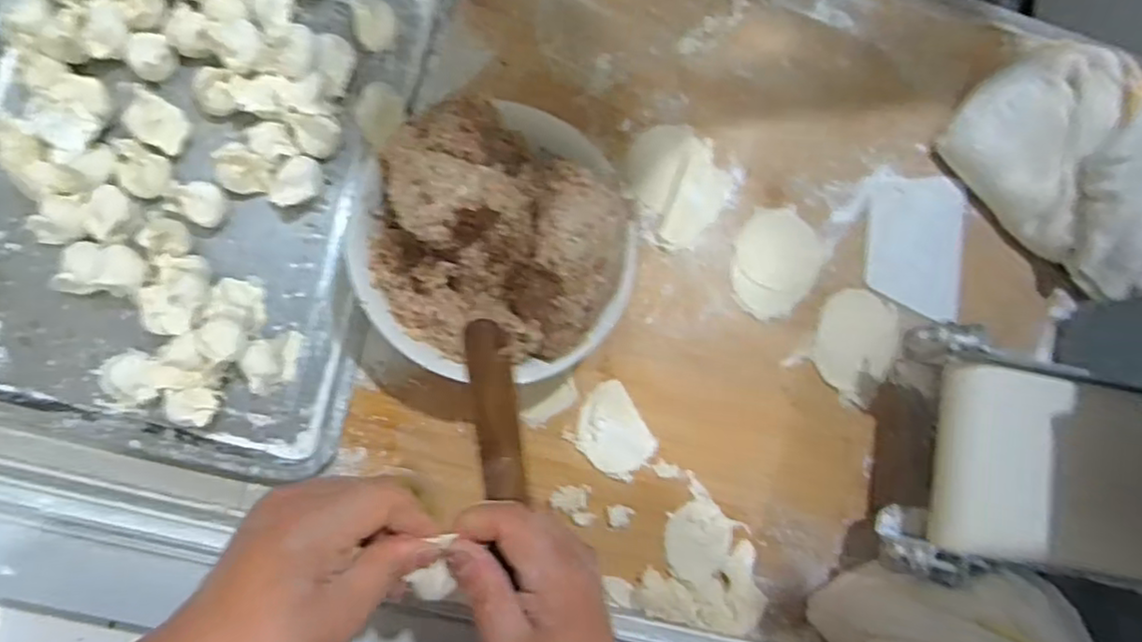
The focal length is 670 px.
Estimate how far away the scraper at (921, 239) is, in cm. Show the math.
Opposite edges: (928, 176), (929, 319)
Physical size ≈ 12.1 cm
Apparent size = √((929 − 928)² + (319 − 176)²) = 143 px
Depth = focal length × physical size / apparent size = 670 × 12.1 / 143 = 56.7 cm
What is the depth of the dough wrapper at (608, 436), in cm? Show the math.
Opposite edges: (587, 394), (636, 473)
Physical size ≈ 7.2 cm
Apparent size = √((636 − 587)² + (473 − 394)²) = 93 px
Depth = focal length × physical size / apparent size = 670 × 7.2 / 93 = 51.9 cm
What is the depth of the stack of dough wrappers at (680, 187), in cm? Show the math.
Opposite edges: (679, 125), (679, 250)
Physical size ≈ 10.4 cm
Apparent size = 250 − 125 = 125 px
Depth = focal length × physical size / apparent size = 670 × 10.4 / 125 = 55.7 cm
